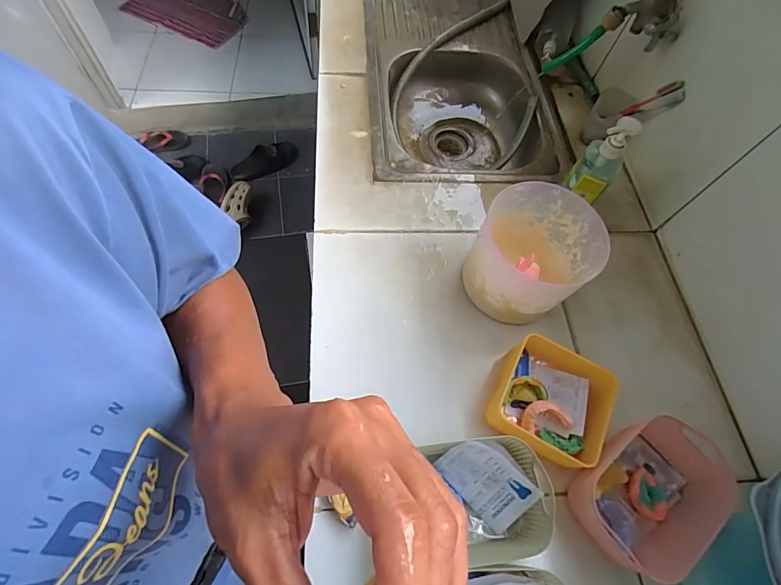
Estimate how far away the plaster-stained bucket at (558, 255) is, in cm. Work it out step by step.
Edges: (466, 255), (610, 254)
Physical size ≈ 21.4 cm
Apparent size = √((610 - 466)² + (255 - 254)²) = 144 px
Focal length ≈ 410 px
Distance from the camera = focal length · physical size / apparent size = 410 · 21.4 / 144 = 60.9 cm
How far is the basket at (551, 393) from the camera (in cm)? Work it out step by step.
Edges: (497, 373), (607, 430)
Physical size ≈ 16.9 cm
Apparent size = √((607 - 497)² + (430 - 373)²) = 124 px
Distance from the camera = focal length · physical size / apparent size = 410 · 16.9 / 124 = 55.9 cm
